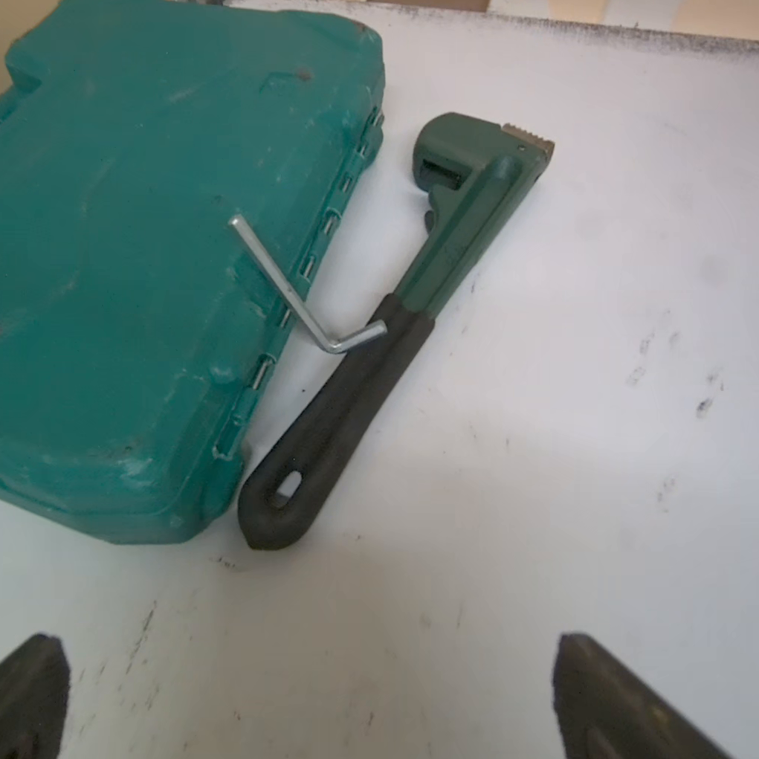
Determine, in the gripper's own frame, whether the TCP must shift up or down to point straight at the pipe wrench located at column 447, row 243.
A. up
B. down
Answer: A. up
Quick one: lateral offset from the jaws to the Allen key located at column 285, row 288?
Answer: 0.8 cm left
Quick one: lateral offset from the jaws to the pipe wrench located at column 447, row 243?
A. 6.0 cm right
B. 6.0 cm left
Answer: A. 6.0 cm right
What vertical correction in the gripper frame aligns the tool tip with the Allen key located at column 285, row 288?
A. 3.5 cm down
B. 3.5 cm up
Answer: B. 3.5 cm up
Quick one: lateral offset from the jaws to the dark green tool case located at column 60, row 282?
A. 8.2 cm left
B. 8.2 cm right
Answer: A. 8.2 cm left
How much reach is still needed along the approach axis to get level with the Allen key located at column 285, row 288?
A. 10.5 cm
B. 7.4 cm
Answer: A. 10.5 cm
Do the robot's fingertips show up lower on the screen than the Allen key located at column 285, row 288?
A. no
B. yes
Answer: B. yes
